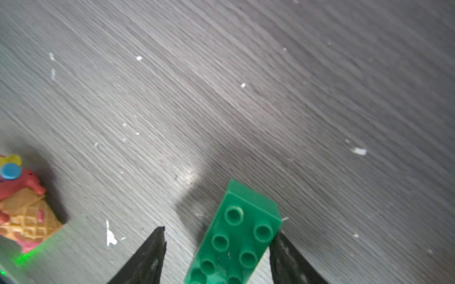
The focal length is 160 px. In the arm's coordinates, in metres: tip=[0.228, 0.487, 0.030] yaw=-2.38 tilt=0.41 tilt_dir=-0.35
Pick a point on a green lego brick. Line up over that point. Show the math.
Green lego brick: pixel (245, 225)
Where the gripper would land: (220, 234)
Gap right in the picture ≈ 0.015 m
Gap up in the picture ≈ 0.014 m
Picture right, in the arm's axes = (cos(yaw), sin(yaw)) = (cos(-2.38), sin(-2.38)) = (-0.724, -0.690)
Picture up, in the arm's axes = (-sin(yaw), cos(yaw)) = (0.690, -0.724)
Move = gap right × picture right + gap up × picture up = 0.015 × (-0.724, -0.690) + 0.014 × (0.690, -0.724) = (-0.001, -0.020) m
Goal = tip + move = (0.228, 0.487) + (-0.001, -0.020) = (0.227, 0.467) m
Length of the move = √((-0.001)² + (-0.020)²) = 0.02002 m
Lined up before moving (within 0.02 m)? 0.02002 ≥ 0.02, so no
